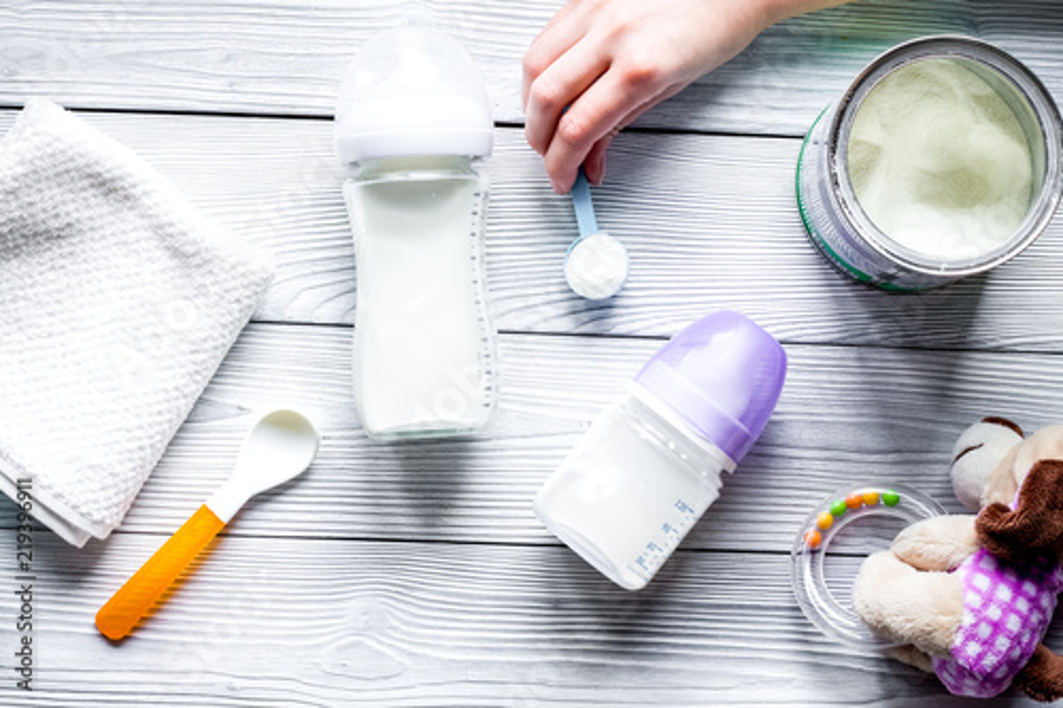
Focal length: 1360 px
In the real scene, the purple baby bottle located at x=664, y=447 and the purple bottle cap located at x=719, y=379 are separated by 1.7 in, point to point.
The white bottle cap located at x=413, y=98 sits 22.6 in from the camera.
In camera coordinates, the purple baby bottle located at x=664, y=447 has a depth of 23.5 in.
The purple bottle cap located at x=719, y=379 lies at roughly 22.6 in from the camera.
